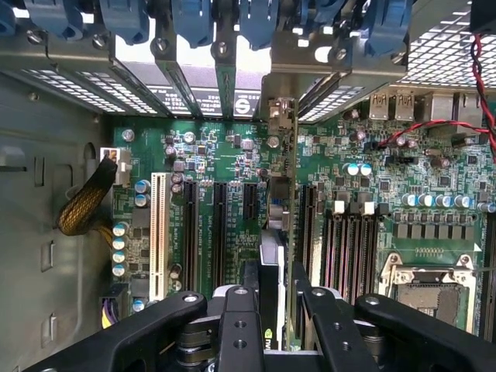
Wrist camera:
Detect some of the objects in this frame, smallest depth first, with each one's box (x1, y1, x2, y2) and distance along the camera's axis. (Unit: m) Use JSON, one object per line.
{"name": "blue plastic clip", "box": [24, 0, 83, 40], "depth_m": 0.089}
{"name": "blue plastic clip", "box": [99, 0, 150, 45], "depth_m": 0.089}
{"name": "blue plastic clip", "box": [171, 0, 214, 48], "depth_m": 0.090}
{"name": "blue plastic clip", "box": [239, 0, 279, 50], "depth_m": 0.091}
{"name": "blue plastic clip", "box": [363, 0, 413, 57], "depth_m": 0.091}
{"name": "black braided cable", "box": [57, 157, 118, 244], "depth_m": 0.147}
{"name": "white power connector", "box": [100, 147, 133, 188], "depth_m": 0.193}
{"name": "white PCI slot", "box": [150, 173, 170, 301], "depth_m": 0.201}
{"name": "black PCIe slot", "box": [183, 181, 199, 291], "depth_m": 0.212}
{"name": "black PCIe slot", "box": [243, 183, 258, 220], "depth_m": 0.214}
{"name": "black PCIe slot", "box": [212, 182, 228, 288], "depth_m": 0.215}
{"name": "black PCIe slot", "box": [297, 185, 318, 276], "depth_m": 0.215}
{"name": "black PCIe slot", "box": [323, 215, 377, 304], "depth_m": 0.220}
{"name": "green motherboard", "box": [113, 117, 494, 333], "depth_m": 0.221}

